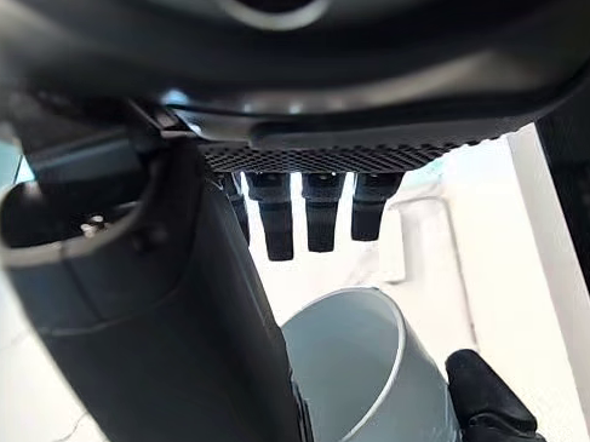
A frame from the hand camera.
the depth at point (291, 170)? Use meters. It's about 0.100 m away.
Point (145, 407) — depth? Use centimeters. About 6.1 cm from the camera.
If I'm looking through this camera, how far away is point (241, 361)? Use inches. Somewhere near 2.7 in.
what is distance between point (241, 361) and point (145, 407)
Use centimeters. Around 1.7 cm.
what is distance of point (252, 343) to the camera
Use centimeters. Maybe 7.0 cm.
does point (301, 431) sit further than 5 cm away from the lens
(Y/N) Y
